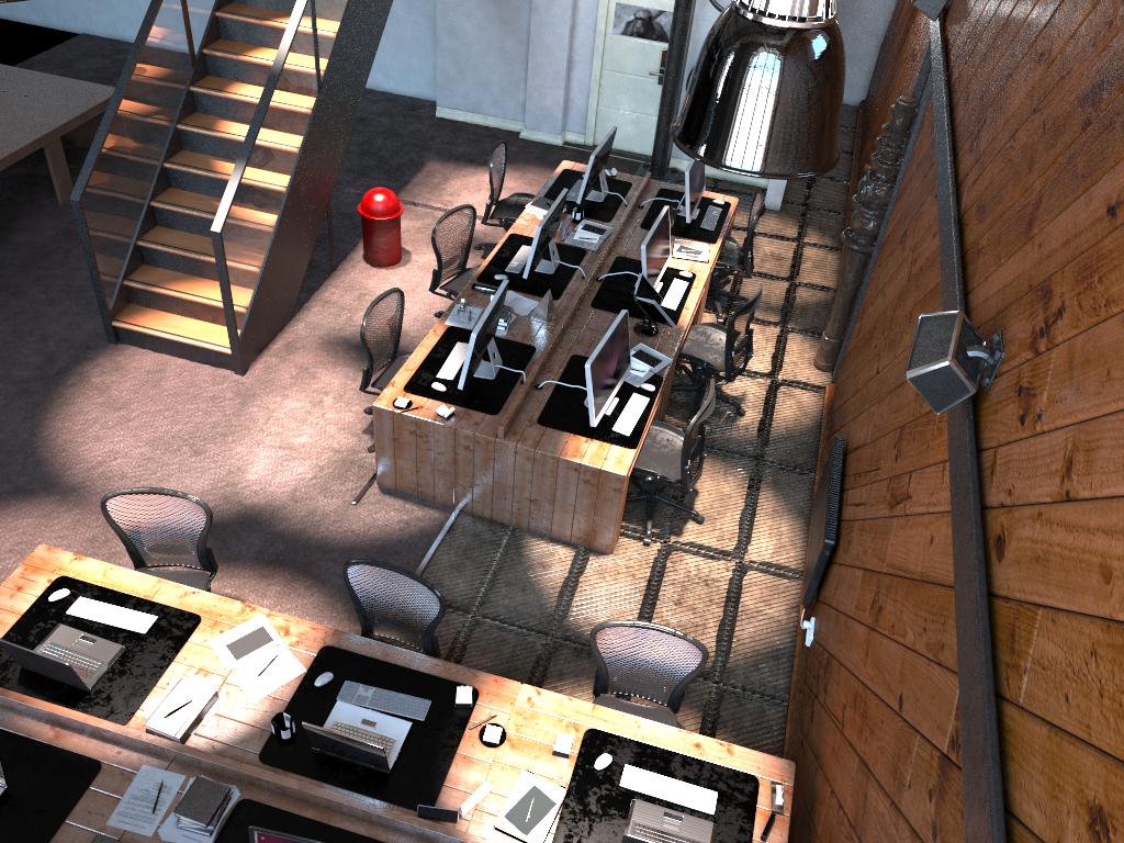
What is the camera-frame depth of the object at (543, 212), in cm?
862.9
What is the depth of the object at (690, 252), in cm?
824.8
